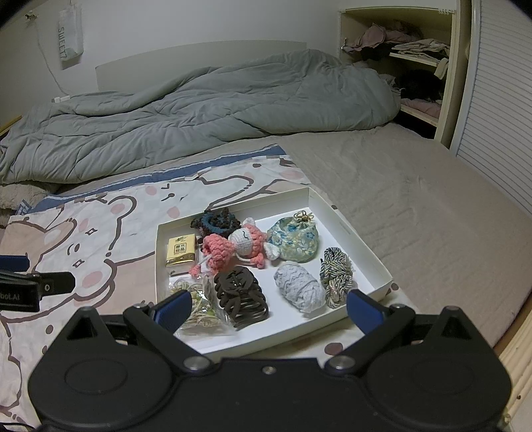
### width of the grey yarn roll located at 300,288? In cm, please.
4.7 centimetres

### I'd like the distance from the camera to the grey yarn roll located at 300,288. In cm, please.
32.0 centimetres

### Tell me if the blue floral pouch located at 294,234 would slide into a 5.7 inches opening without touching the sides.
Yes

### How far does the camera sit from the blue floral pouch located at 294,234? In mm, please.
418 millimetres

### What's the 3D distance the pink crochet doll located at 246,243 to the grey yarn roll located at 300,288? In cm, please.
11.7 centimetres

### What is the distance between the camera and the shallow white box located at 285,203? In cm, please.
50.3 centimetres

